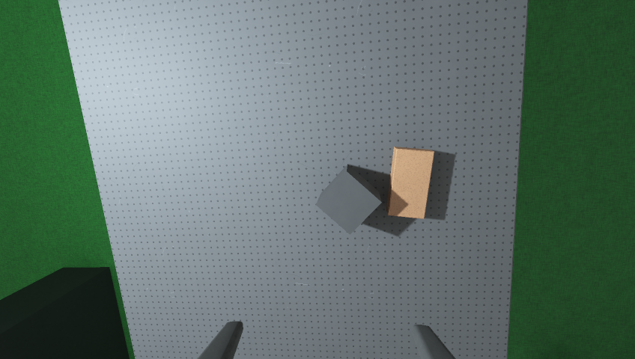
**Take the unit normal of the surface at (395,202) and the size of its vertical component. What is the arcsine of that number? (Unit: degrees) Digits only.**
89

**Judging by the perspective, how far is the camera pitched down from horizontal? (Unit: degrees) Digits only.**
76

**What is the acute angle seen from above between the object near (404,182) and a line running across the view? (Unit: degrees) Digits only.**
86

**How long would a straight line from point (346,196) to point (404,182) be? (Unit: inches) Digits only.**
2.6

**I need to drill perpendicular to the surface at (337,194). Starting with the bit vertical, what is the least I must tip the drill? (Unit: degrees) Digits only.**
0

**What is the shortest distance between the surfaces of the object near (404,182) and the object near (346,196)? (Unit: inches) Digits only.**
0.4

